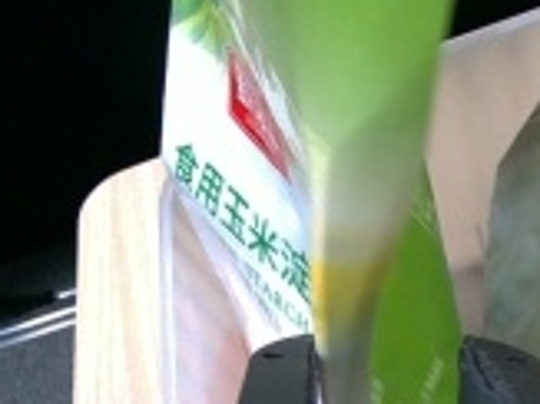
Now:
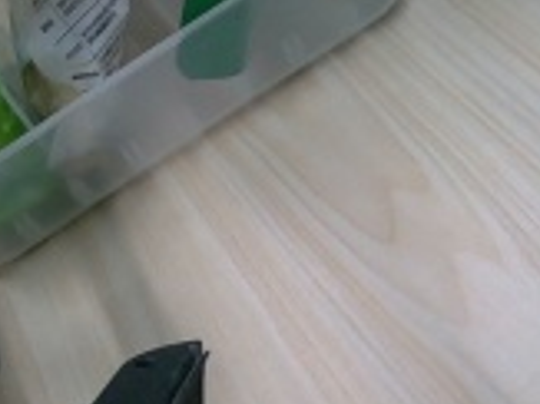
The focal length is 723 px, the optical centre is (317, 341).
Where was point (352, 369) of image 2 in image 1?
out of view
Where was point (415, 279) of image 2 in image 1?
out of view
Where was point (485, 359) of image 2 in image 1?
out of view
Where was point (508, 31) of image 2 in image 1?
out of view
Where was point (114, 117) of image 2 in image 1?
out of view
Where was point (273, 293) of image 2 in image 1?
out of view
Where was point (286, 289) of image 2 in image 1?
out of view
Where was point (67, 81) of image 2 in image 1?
out of view
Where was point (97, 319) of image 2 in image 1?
out of view
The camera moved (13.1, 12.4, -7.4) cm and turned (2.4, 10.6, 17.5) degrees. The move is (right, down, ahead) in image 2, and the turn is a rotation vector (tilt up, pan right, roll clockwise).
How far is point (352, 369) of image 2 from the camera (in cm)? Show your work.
Match in image 1: out of view, so can't triangulate
Depth by eye ≈ 22.8 cm
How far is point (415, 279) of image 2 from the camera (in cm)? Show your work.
Match in image 1: out of view, so can't triangulate
Depth by eye ≈ 23.7 cm
